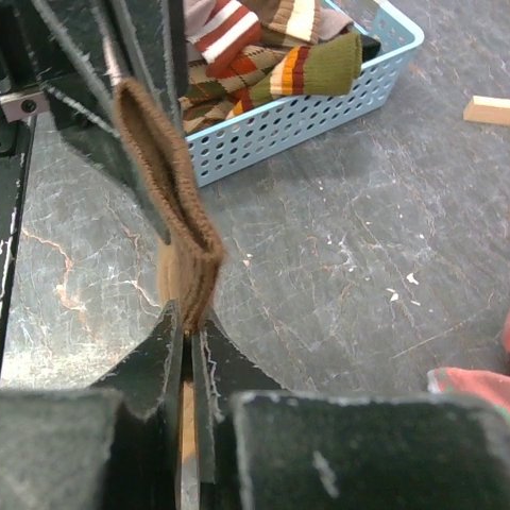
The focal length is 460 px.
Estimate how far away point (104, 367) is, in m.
0.369
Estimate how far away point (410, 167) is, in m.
0.454
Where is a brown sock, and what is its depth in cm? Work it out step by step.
Location: (138, 132)
Endpoints: (144, 88), (203, 315)
Apparent span = √((203 − 144)² + (315 − 88)²) = 235 px
Real span ≈ 6.7 cm
Depth = focal length × real span ÷ apparent span = 460 × 6.7 ÷ 235 = 13.1 cm
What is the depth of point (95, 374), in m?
0.366
